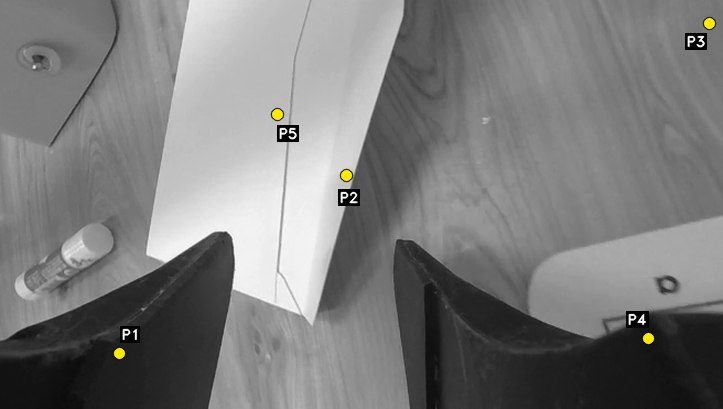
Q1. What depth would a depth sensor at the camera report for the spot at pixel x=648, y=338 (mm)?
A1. 37 millimetres

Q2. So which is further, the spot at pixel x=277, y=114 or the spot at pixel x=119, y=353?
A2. the spot at pixel x=277, y=114

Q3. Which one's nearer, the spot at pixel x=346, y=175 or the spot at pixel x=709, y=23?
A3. the spot at pixel x=709, y=23

